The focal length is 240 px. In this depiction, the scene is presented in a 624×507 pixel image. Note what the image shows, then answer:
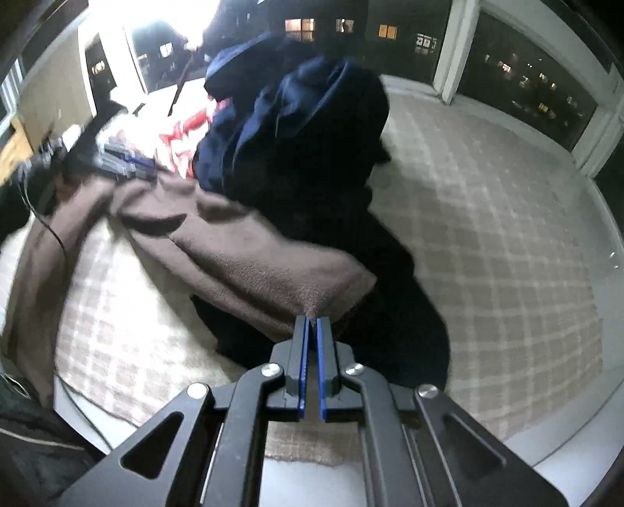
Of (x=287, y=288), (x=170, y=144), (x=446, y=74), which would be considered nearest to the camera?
(x=287, y=288)

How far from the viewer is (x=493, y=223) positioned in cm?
28.2

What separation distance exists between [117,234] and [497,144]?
0.782 metres

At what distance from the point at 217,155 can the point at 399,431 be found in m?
0.306

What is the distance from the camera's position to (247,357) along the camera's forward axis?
0.195m

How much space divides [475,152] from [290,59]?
0.391 meters

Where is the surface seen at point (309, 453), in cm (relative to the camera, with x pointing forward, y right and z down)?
(16.6, -0.3, 17.4)

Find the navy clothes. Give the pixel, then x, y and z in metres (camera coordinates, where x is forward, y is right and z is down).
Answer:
(304, 156), at (0.204, -0.007, -0.095)

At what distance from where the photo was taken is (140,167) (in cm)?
27.0

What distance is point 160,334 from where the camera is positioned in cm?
21.2

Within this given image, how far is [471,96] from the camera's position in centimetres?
45.0

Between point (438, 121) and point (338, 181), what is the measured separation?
38.9 centimetres

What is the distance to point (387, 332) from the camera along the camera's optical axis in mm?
205

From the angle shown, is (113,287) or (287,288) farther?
(113,287)

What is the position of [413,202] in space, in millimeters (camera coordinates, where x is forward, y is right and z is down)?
(292, 133, -77)

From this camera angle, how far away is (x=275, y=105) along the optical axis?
0.191 meters

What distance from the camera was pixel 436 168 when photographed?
13.01 inches

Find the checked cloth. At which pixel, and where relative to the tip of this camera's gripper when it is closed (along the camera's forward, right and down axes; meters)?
(507,254), offset (0.129, 0.276, -0.046)

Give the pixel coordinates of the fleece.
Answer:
[273, 269]

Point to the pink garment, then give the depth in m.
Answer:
(183,144), 0.317 m

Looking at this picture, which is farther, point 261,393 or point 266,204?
point 266,204
